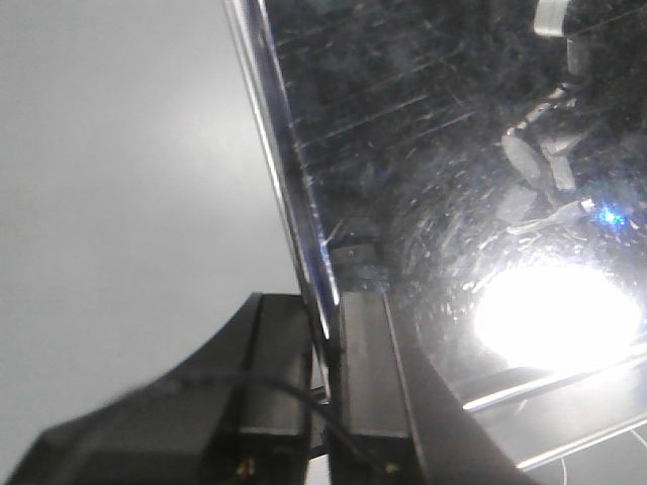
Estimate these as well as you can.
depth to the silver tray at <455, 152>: 0.162 m.
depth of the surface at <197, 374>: 0.082 m.
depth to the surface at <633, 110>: 0.165 m.
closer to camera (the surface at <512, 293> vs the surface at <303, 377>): The surface at <303, 377>.
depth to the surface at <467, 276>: 0.162 m.
